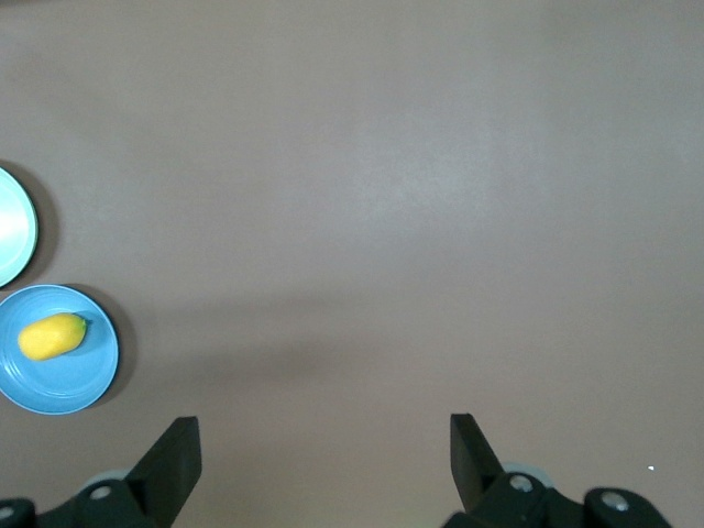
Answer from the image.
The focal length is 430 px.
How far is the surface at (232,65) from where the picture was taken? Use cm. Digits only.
61.1

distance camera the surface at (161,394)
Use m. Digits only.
0.655

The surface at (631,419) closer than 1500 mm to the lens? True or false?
True.

